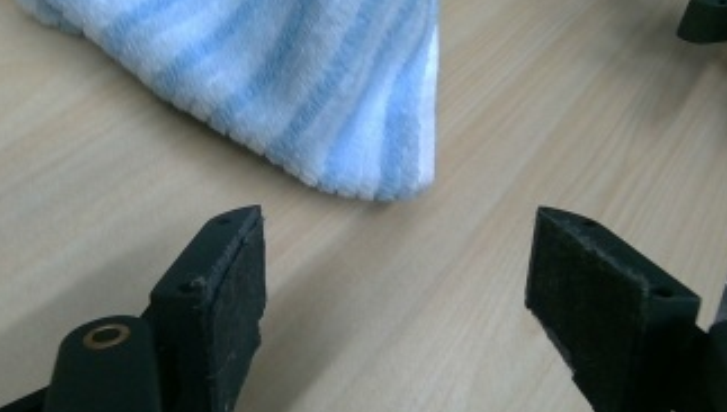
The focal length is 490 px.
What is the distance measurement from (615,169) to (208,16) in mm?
188

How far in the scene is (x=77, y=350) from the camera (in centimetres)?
6.2

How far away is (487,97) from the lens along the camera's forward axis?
215 millimetres

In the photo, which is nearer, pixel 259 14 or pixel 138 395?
pixel 138 395

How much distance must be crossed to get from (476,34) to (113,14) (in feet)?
0.520

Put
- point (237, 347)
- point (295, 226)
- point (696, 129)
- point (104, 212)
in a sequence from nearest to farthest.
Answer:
point (237, 347)
point (104, 212)
point (295, 226)
point (696, 129)

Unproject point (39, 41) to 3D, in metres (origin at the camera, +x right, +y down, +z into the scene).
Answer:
(-0.100, -0.051, 0.149)

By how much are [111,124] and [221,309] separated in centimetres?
9.9

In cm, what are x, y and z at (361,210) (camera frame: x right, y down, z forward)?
(-0.1, 0.2, 16.7)

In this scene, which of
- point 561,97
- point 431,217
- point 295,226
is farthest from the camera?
point 561,97

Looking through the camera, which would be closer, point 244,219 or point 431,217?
point 244,219

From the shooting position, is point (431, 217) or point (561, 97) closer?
point (431, 217)

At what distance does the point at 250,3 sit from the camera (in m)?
0.147

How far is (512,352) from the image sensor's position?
16.6 cm

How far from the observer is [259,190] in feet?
0.510

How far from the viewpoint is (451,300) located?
16.5cm

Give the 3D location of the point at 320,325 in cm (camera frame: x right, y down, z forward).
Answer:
(-1.3, 3.5, 14.4)

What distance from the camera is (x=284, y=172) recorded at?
161 millimetres

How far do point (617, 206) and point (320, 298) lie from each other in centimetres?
14.7

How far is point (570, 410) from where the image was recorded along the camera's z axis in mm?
165

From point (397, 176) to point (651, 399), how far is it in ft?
0.311

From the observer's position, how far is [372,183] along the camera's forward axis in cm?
15.3

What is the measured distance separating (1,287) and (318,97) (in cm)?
9.5
